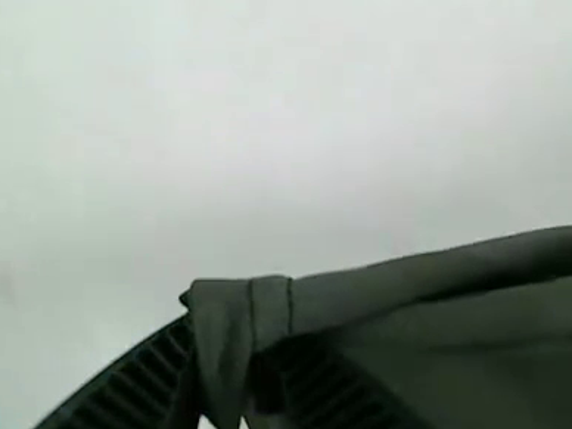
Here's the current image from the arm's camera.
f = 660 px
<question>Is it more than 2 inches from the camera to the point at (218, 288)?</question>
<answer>Yes.</answer>
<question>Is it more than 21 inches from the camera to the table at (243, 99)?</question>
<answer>No.</answer>
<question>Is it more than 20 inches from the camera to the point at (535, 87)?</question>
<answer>No.</answer>
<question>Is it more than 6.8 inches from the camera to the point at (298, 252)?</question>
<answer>Yes.</answer>
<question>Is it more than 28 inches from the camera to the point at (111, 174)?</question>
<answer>No.</answer>
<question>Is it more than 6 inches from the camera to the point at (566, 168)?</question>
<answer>Yes.</answer>
